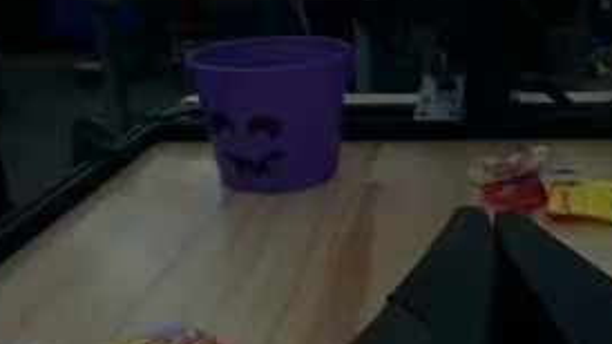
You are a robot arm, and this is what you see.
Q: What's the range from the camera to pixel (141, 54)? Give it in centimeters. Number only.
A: 386.6
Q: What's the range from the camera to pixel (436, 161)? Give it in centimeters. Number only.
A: 69.5
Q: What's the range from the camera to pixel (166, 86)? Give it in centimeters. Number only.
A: 403.6
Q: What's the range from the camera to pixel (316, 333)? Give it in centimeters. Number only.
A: 44.4
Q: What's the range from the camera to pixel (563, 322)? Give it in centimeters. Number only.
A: 6.9
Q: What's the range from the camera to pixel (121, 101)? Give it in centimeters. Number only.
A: 362.5
